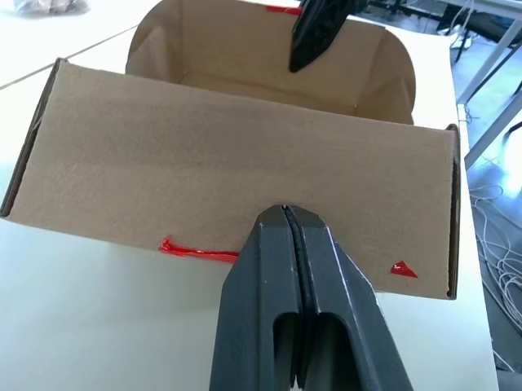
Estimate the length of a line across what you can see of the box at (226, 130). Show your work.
Real size ~ 14.8 cm
Edges: (42, 97), (458, 172)
Size in the image = sqrt((458 - 42)**2 + (172 - 97)**2) = 423 px
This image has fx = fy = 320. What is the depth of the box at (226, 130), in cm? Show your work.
Depth = focal length * real size / size in the image = 320 * 14.8 / 423 = 11.2 cm
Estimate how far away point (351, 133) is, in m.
0.114
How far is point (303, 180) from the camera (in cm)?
10.6
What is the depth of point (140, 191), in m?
0.104
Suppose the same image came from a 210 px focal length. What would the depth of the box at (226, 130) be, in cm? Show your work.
Depth = focal length * real size / size in the image = 210 * 14.8 / 423 = 7.3 cm
